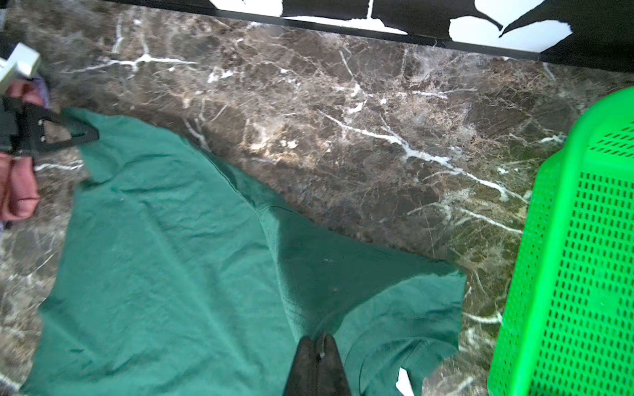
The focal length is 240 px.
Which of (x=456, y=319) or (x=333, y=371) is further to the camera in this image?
(x=456, y=319)

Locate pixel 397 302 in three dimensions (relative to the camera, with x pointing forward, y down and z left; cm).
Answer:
(30.1, 12.4, -10.2)

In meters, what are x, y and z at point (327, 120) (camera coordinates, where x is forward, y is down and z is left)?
(0.367, -0.109, -0.016)

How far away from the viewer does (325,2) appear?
0.357m

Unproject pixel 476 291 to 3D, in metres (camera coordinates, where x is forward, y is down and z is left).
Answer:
(0.312, 0.115, -0.208)

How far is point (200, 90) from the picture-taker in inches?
16.00

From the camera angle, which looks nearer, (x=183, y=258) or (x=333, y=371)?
(x=333, y=371)

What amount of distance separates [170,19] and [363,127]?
1.288 feet

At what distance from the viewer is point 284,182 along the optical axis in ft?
1.205

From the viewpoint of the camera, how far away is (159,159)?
1.326 ft

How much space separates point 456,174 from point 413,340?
0.703 ft

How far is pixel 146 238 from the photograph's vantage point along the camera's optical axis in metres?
0.395

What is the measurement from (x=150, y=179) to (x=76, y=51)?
294 millimetres

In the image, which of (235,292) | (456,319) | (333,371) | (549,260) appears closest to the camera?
(333,371)

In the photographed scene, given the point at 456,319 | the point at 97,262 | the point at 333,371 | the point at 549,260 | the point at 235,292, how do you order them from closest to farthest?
the point at 333,371, the point at 549,260, the point at 456,319, the point at 235,292, the point at 97,262

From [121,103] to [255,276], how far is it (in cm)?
38.1

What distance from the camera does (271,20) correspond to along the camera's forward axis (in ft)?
1.315

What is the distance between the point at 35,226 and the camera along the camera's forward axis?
1.426ft

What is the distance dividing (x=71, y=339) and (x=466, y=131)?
708mm

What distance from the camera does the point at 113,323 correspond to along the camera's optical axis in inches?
15.38

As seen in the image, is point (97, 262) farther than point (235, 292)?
Yes

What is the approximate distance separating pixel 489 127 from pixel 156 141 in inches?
20.10

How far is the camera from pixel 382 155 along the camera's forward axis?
0.349 metres
